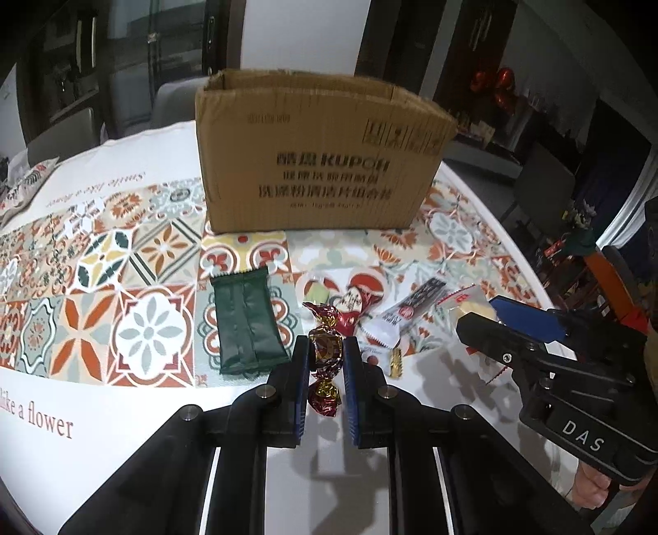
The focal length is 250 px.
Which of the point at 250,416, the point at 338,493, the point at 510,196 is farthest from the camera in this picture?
the point at 510,196

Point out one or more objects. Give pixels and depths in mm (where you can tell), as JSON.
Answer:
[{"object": "red-and-white wrapper", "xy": [353, 307], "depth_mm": 200}, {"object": "dark bar", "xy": [427, 294], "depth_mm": 221}, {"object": "green packet", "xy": [246, 321], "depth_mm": 188}, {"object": "patterned table", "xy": [123, 288], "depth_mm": 192}, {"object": "foil-wrapped candy", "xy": [326, 354]}, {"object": "cardboard box", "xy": [321, 152], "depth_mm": 192}]

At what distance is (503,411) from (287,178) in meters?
0.300

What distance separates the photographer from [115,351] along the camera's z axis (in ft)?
0.512

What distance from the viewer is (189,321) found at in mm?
189

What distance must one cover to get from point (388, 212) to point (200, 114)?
21.1 centimetres

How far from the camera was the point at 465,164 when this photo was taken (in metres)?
2.061

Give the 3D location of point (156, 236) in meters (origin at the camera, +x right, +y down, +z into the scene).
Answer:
(-0.193, -0.050, 0.238)

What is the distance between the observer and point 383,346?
0.199 meters

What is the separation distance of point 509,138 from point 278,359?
347.4cm

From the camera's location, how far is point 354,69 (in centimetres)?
98.0

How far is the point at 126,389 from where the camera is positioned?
142 millimetres

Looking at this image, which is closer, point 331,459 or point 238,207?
point 331,459

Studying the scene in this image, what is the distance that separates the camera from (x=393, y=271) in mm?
257

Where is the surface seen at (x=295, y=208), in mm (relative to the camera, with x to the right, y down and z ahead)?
(-30, -69, 240)

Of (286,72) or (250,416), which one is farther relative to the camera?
(286,72)

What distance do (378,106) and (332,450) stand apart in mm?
259

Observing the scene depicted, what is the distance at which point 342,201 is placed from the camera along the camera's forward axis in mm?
243
